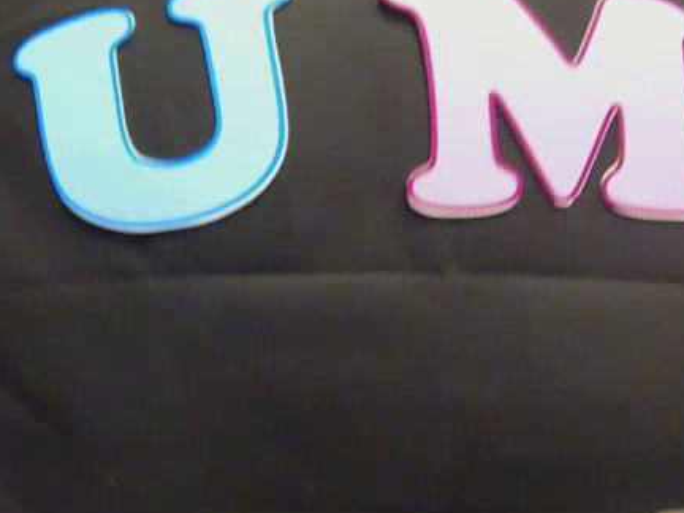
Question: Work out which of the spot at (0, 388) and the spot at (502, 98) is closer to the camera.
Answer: The spot at (502, 98)

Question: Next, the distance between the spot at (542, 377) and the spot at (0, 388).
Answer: ~73.6 centimeters

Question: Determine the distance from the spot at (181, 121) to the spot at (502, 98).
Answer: ~32.4 centimeters

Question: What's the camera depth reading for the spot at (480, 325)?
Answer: ~54.1 centimeters

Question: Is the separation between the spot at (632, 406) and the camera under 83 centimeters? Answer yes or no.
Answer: Yes

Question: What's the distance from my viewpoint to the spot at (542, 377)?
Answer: ~54.8 centimeters

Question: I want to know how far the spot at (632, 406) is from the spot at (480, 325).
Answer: ~23.9 centimeters

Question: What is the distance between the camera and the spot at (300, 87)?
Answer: ~50.2 centimeters

